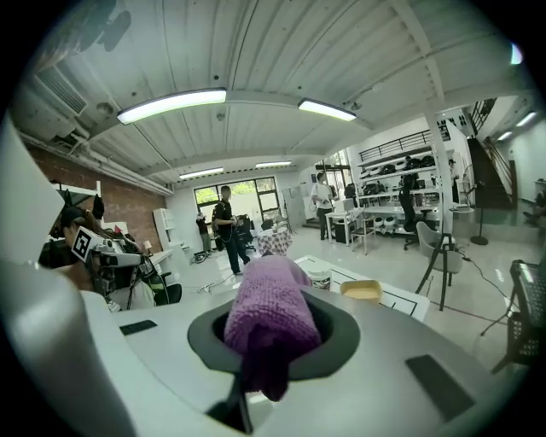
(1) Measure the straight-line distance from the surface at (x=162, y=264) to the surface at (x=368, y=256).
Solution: 4.62 m
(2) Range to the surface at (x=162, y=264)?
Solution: 2.48 m
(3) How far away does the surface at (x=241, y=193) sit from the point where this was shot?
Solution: 5.48 m
